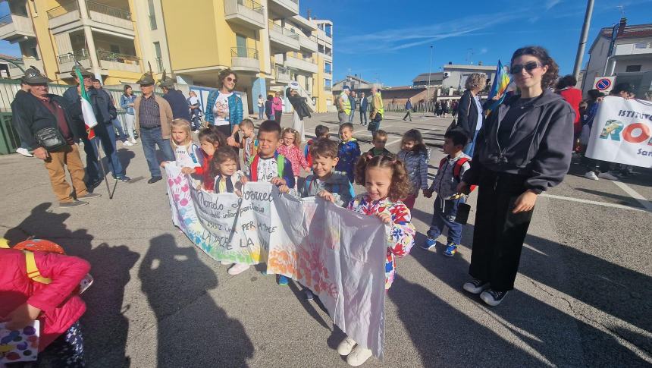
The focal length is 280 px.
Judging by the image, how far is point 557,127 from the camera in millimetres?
1944

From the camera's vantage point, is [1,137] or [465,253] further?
[1,137]

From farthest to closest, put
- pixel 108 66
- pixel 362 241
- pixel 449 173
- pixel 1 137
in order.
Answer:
1. pixel 108 66
2. pixel 1 137
3. pixel 449 173
4. pixel 362 241

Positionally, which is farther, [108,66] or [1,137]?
[108,66]

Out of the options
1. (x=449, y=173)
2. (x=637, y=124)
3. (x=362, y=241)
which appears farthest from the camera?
(x=637, y=124)

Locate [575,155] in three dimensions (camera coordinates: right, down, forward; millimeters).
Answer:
(8404, -947, 9328)

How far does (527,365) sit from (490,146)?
5.19 ft

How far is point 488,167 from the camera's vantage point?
2309mm

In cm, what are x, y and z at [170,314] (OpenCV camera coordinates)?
(-130, 110, 232)

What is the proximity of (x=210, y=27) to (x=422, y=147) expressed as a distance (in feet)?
81.2

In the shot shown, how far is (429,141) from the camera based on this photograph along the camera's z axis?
11.7m

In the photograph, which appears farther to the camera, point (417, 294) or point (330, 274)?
point (417, 294)

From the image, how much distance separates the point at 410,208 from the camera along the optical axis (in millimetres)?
3779

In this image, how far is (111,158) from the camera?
20.1 feet

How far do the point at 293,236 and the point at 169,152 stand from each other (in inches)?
191

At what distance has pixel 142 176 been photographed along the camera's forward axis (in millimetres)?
6555

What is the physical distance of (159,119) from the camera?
5.73 m

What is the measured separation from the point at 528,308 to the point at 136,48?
30814mm

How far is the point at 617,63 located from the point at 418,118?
3049cm

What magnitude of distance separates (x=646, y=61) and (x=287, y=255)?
50.4 meters

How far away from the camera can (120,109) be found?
11594 mm

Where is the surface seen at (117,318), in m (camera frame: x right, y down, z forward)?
(-1.70, 1.10, 2.26)

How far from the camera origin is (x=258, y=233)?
2.80 metres
